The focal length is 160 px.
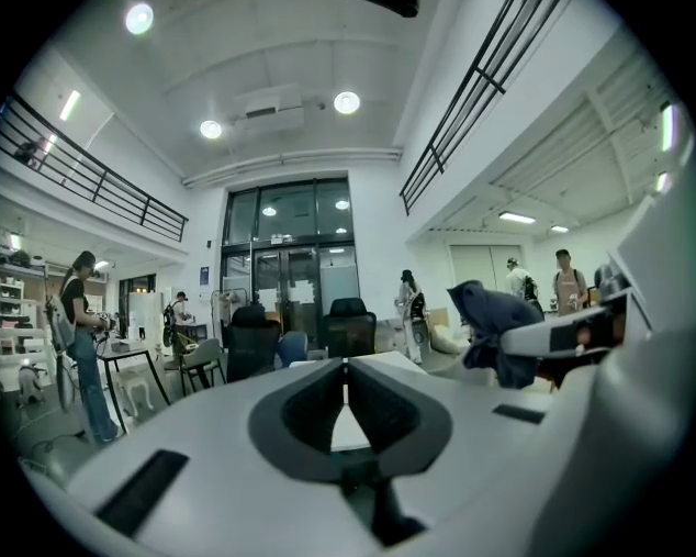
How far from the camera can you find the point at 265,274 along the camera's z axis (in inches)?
147.28

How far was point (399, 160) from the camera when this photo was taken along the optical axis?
3.918 meters

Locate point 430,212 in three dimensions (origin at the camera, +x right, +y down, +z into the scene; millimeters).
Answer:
(1475, -1171, 2654)

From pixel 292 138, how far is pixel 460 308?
5.223 meters

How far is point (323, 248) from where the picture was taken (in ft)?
12.929

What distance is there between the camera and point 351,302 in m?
1.578

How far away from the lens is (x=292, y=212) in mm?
4015

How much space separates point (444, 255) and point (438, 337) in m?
2.012

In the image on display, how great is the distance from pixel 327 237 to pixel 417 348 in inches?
119.96

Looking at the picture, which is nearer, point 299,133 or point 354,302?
point 354,302

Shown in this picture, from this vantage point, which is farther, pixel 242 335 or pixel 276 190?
pixel 276 190

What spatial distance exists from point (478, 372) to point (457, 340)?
2871 mm

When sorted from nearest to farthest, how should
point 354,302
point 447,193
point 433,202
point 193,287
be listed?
point 354,302 → point 447,193 → point 433,202 → point 193,287

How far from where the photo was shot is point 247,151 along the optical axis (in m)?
3.359

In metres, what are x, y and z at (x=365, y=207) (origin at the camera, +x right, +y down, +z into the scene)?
(0.418, -1.743, 3.832)

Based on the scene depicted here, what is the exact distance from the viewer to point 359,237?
12.212 ft

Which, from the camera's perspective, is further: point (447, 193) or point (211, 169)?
point (211, 169)

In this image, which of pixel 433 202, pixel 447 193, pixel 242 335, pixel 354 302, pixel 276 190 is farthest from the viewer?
pixel 276 190

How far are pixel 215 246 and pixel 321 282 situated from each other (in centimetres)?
281.4

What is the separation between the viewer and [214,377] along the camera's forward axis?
1.739 m

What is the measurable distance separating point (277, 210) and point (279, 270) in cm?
166.4

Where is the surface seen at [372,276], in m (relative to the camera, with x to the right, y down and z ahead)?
(0.543, -0.048, 3.603)

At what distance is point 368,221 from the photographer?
378.4 cm
